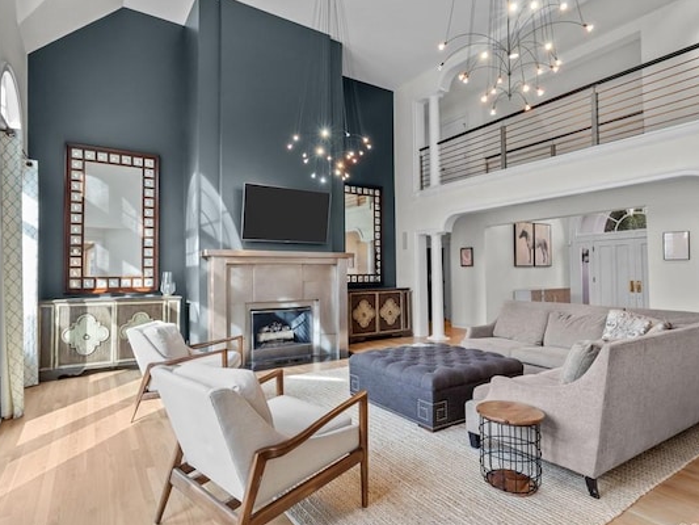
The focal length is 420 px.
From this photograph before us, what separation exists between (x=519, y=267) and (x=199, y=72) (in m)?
7.30

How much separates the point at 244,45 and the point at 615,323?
5842 millimetres

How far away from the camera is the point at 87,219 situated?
5606 millimetres

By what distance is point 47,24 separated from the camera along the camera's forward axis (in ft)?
16.0

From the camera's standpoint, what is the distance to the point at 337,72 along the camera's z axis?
701 cm

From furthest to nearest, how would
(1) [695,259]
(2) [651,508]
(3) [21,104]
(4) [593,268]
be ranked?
(4) [593,268]
(1) [695,259]
(3) [21,104]
(2) [651,508]

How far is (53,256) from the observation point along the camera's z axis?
5410mm

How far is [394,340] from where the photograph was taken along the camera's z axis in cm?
782

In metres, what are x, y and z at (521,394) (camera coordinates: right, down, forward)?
(1.08, 0.83, 2.69)

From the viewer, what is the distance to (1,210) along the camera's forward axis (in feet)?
12.1

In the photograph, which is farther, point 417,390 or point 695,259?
point 695,259

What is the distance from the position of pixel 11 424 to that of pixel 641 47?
9.57 meters

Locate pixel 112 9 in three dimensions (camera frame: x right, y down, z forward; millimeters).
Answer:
(-3275, -3476, 5797)

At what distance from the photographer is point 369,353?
4286 mm

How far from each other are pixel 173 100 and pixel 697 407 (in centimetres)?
699

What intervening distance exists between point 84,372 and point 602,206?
7571 millimetres

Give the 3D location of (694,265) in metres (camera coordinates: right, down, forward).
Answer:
(4.78, 0.05, 5.99)

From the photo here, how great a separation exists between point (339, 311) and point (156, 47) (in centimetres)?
478

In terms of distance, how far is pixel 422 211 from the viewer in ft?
26.3

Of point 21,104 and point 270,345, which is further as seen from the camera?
point 270,345

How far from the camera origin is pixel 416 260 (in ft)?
27.0

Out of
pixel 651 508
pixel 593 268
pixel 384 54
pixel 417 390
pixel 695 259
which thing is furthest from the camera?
pixel 593 268

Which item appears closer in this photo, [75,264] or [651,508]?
[651,508]
